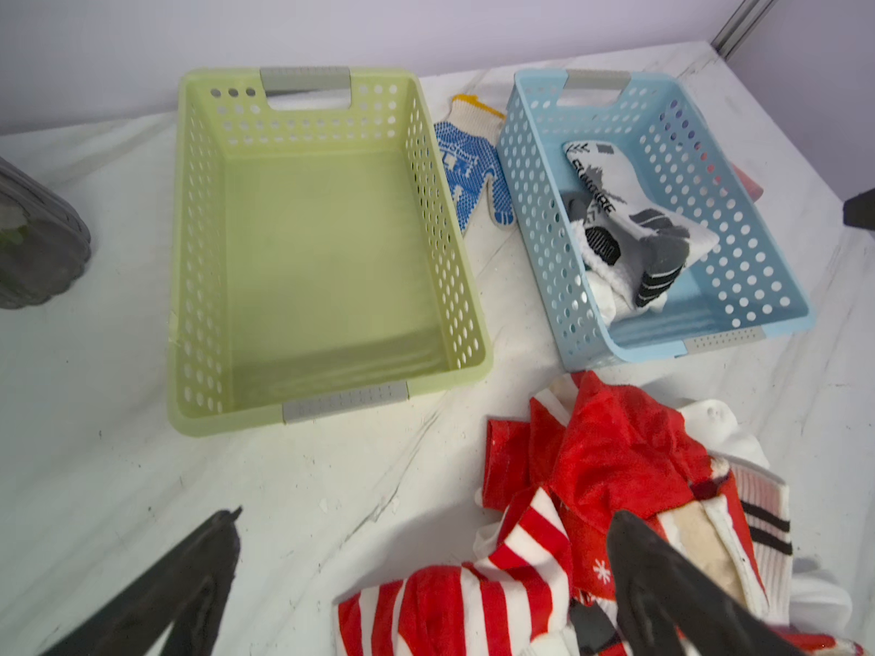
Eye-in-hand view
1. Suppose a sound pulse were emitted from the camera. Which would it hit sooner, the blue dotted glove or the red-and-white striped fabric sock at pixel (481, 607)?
The red-and-white striped fabric sock.
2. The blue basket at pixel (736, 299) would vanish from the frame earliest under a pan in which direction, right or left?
Left.
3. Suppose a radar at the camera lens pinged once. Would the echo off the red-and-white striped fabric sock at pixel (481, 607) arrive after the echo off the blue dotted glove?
No.
